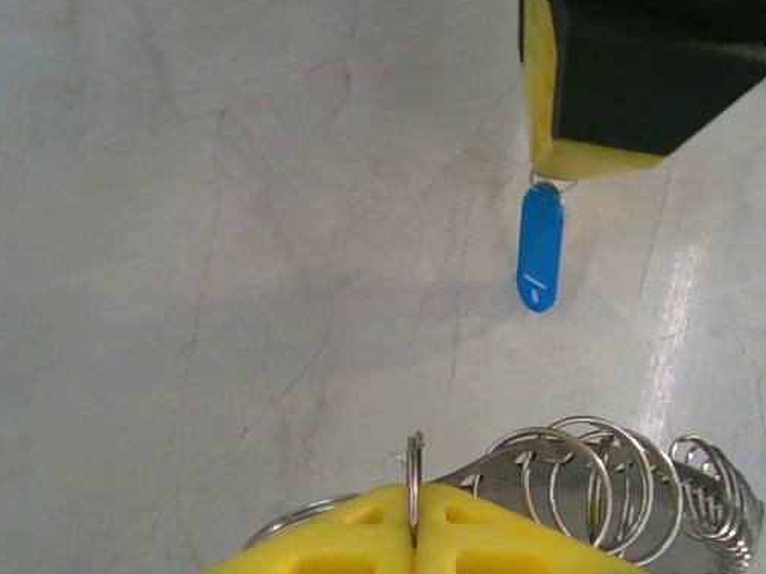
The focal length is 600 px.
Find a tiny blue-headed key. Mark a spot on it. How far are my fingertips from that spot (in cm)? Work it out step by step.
Where the fingertips would meet: at (416, 520), depth ≈ 9.3 cm
Tiny blue-headed key: at (543, 210), depth ≈ 21.8 cm
Ahead = object depth − fingertip depth = 21.8 − 9.3 = 12.5 cm
Right of the fingertips ≈ 4.7 cm
Down from the fingertips ≈ -6.6 cm
Straight-line distance = √(ahead² + right² + down²) = √(12.5² + 4.7² + (-6.6)²) = 14.9 cm
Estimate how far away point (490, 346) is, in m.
0.23
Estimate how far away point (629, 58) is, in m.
0.14
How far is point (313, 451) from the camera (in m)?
0.22
